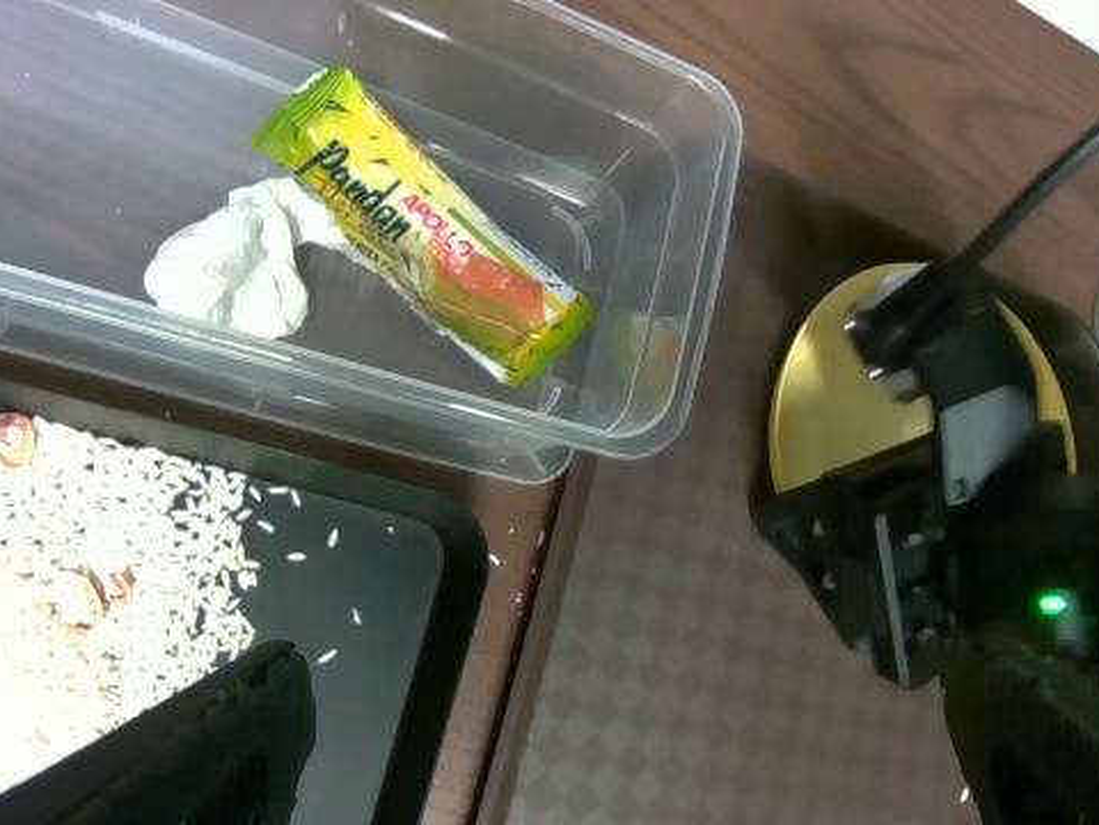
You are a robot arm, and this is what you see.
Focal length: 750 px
Query: If you scanned the image starting at its right edge, which would you reach last, the white tissue or the snack wrapper?
Result: the white tissue
Query: If the image were rotated 90 degrees counterclockwise, would the white tissue be above or below the snack wrapper?
Result: below
